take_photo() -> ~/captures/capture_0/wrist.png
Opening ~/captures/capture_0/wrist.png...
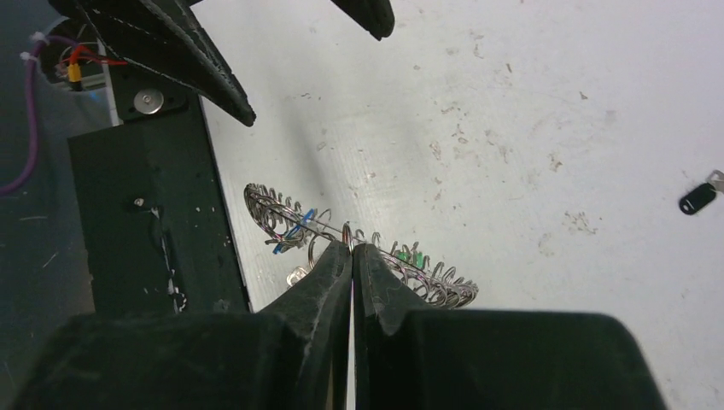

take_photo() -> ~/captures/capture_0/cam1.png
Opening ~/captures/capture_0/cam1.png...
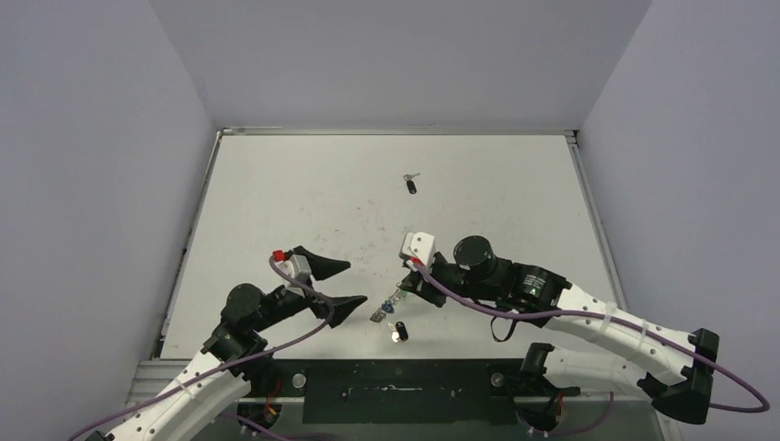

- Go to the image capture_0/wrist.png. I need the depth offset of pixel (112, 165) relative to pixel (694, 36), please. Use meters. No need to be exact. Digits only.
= -0.09
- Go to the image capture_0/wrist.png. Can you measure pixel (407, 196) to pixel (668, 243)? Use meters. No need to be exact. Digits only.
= 0.29
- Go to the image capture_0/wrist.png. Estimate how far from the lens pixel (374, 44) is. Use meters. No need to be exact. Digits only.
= 0.43
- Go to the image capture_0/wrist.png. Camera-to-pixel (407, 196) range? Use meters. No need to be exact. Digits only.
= 0.39
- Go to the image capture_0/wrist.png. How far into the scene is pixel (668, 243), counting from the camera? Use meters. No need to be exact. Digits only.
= 0.39
